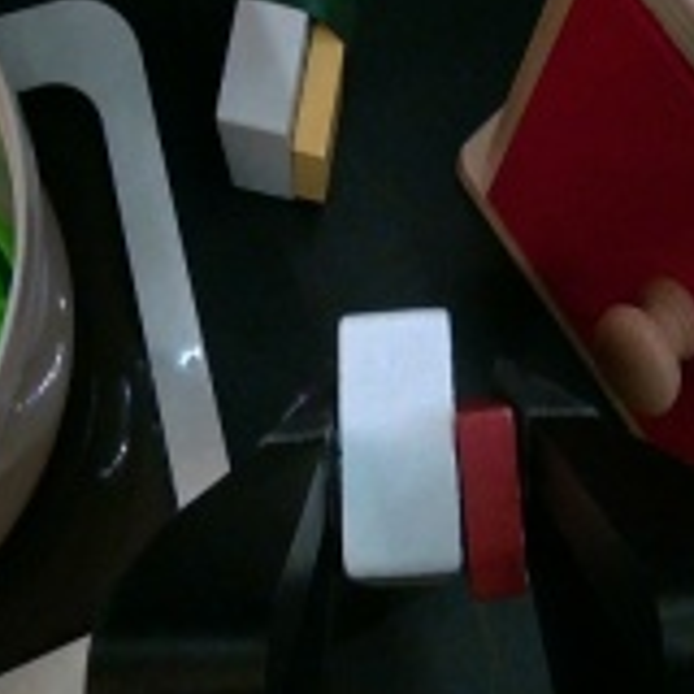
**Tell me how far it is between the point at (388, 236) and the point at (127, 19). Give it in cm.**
12.6

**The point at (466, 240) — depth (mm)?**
260

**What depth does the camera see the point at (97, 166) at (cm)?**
26.9

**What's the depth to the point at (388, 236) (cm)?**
26.0

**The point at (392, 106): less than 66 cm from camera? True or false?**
True.

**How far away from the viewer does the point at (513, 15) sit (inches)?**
11.2

